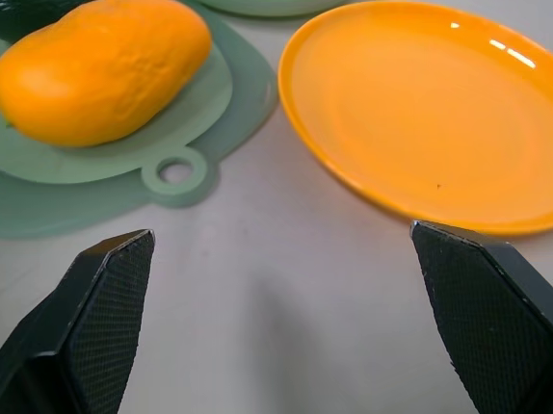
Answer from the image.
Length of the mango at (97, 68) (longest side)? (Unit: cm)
Around 11cm.
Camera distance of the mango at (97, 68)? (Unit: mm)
Around 157mm.
